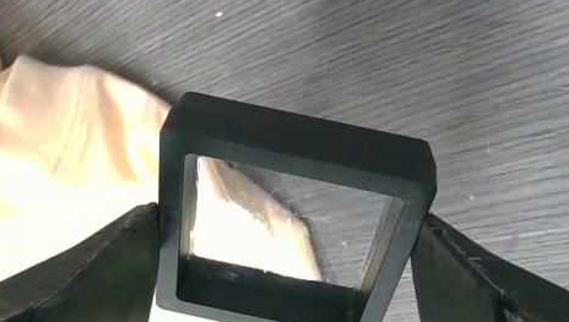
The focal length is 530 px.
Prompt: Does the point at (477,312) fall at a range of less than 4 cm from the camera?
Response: no

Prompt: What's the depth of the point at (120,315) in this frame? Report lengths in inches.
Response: about 4.5 in

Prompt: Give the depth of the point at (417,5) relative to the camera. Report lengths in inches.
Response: about 6.4 in

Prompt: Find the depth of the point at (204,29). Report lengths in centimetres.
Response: about 19.8 cm

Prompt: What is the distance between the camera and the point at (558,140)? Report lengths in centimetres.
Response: about 16.4 cm

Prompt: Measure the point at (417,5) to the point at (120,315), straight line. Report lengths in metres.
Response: about 0.122 m

